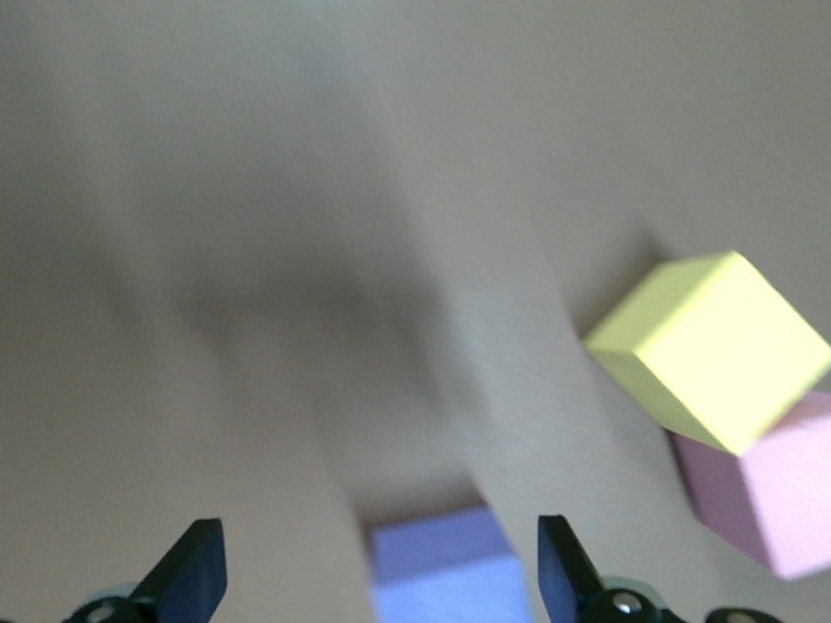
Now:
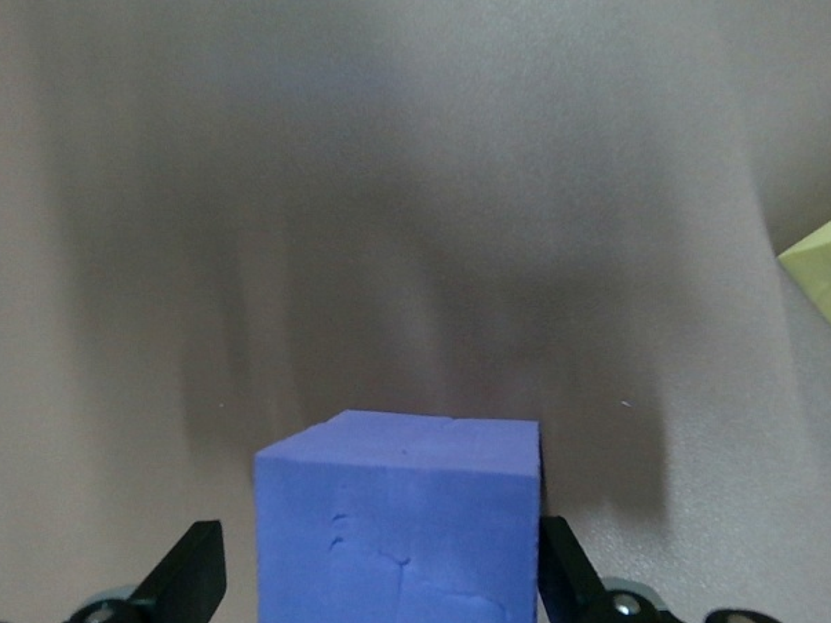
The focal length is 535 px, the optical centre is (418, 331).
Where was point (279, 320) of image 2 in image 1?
[305, 426]
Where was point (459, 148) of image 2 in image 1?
[407, 303]
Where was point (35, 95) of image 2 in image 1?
[72, 291]
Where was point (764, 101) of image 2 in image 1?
[567, 264]
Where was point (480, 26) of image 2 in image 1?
[407, 229]
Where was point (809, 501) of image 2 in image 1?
[621, 467]
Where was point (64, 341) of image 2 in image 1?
[131, 470]
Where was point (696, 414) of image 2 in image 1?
[561, 434]
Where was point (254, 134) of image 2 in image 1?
[265, 306]
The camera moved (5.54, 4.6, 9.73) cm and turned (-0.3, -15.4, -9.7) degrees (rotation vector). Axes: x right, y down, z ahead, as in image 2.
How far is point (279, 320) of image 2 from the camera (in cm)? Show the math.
Same point in image 1: (305, 426)
Lens distortion: small
Without the rotation = (305, 426) rotated by (0.3, 15.4, 9.7) degrees = (436, 413)
Parallax in x = 436 - 279 = 157 px
Pixels from centre = 436 - 418 = 18 px
Depth = (focal length * move right - pixels from centre * move ahead) / parallax = (535 * 5.54 - 18 * 9.73) / 157 = (2963.9 - 175.14) / 157 = 2788.76 / 157 = 17.8 cm
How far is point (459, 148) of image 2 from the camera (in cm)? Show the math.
Same point in image 1: (407, 303)
Lens distortion: small
Without the rotation = (407, 303) rotated by (0.3, 15.4, 9.7) degrees = (558, 310)
Parallax in y = 310 - 148 = 162 px
Pixels from centre = 310 - 331 = -21 px
Depth = (focal length * move down - pixels from centre * move ahead) / parallax = (535 * 4.6 - (-21) * 9.73) / 162 = (2461 - (-204.33)) / 162 = 2665.33 / 162 = 16.5 cm
